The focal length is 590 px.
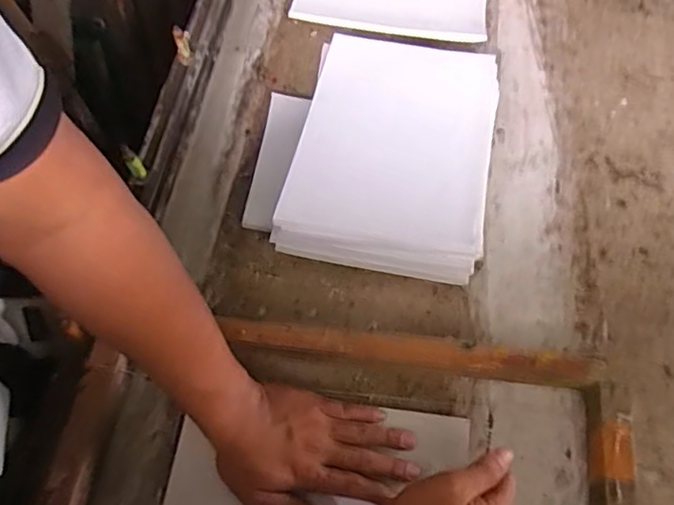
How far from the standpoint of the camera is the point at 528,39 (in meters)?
0.824

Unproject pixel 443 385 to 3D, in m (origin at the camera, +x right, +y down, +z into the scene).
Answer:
(0.110, 0.136, 0.593)

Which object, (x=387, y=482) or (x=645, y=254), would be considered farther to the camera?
(x=645, y=254)

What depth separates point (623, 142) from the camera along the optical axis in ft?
2.358

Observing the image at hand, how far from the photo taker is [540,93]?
76.3 centimetres

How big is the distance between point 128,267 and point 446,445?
33.6 centimetres

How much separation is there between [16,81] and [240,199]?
383 mm

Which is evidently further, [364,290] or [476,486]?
[364,290]

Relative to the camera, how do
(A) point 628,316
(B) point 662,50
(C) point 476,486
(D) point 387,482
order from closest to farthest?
(C) point 476,486 < (D) point 387,482 < (A) point 628,316 < (B) point 662,50

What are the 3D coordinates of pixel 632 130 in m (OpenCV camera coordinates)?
(0.386, -0.160, 0.726)

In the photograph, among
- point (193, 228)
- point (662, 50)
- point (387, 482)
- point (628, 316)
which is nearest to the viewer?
point (387, 482)

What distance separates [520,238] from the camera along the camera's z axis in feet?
2.179

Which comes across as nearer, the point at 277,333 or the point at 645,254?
the point at 277,333

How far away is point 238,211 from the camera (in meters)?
0.692

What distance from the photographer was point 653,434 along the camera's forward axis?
0.555 meters

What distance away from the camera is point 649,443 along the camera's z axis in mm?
551

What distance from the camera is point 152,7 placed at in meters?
1.466

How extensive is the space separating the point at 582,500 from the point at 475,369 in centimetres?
15.8

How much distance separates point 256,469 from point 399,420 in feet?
0.464

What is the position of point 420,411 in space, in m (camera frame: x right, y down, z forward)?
(0.084, 0.157, 0.575)

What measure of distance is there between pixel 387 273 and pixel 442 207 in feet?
0.306

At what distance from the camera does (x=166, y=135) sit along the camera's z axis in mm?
708

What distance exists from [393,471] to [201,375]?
0.195m
